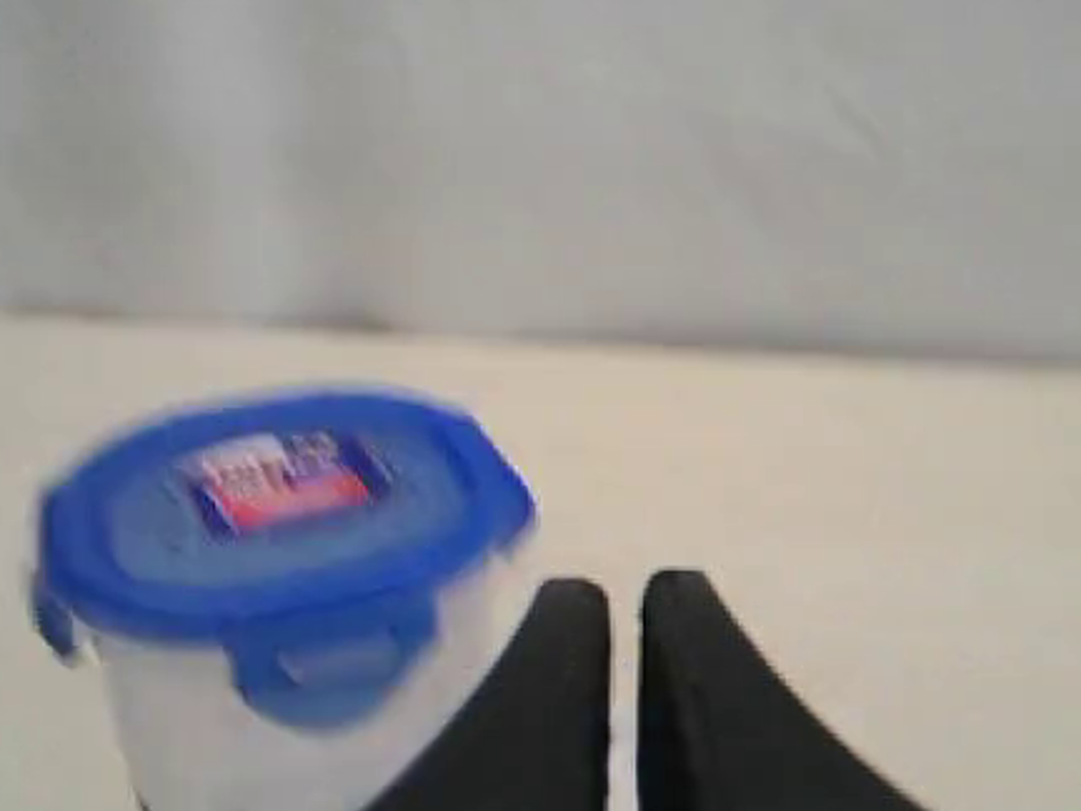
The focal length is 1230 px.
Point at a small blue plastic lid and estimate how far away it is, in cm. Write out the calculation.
Position in the image: (286, 531)
Edge pixels: (41, 529), (470, 567)
Size in pixels = sqrt((470 - 41)^2 + (567 - 529)^2) = 431 px
Physical size ≈ 7.2 cm
Distance = focal length * physical size / size in pixels = 1230 * 7.2 / 431 = 20.5 cm
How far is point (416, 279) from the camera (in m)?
0.755
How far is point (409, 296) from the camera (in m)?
0.760
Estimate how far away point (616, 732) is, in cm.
42.7
